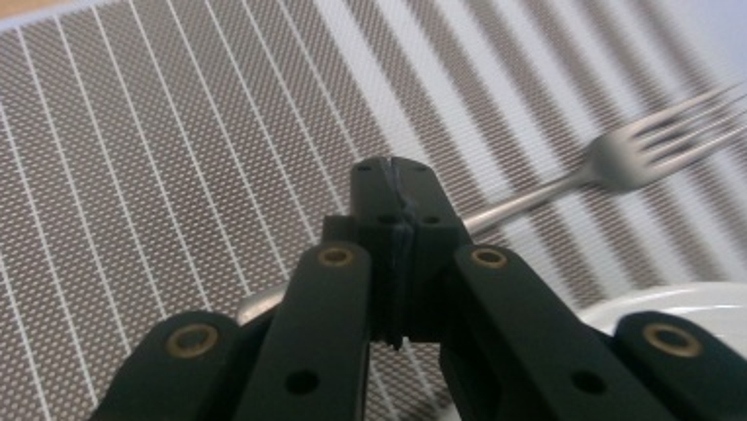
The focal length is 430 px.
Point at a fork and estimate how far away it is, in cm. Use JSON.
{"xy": [640, 151], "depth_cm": 15.8}
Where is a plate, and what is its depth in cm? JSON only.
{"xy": [730, 308], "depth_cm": 10.9}
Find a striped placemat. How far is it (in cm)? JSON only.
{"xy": [163, 122], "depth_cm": 14.3}
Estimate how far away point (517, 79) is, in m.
0.163
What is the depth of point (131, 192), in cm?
13.6
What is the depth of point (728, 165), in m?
0.163
